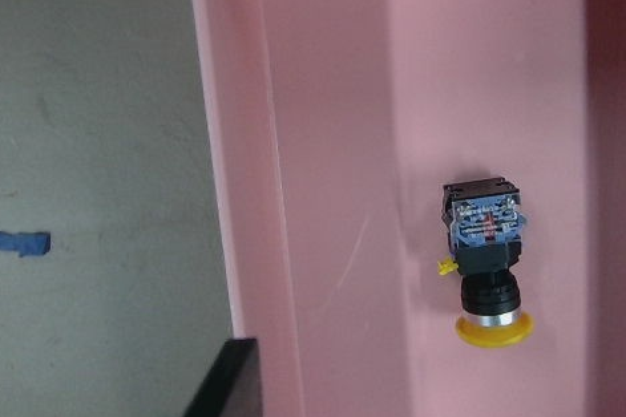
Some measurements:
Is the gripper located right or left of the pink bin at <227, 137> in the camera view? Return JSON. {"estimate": "right"}
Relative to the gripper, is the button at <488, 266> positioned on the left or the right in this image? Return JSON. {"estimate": "right"}
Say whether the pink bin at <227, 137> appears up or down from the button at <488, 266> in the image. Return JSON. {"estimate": "up"}
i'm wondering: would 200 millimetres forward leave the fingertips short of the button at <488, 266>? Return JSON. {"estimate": false}
